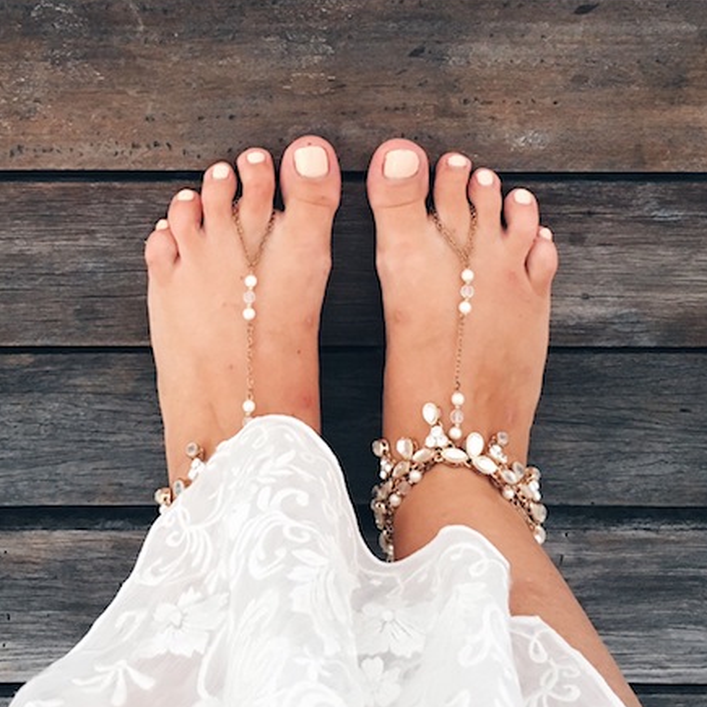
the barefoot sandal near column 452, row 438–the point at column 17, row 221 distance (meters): 0.240
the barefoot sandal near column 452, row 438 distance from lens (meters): 0.542
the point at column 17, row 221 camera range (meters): 0.538
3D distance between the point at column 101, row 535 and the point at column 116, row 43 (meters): 0.247
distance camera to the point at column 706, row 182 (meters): 0.543
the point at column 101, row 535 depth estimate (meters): 0.554
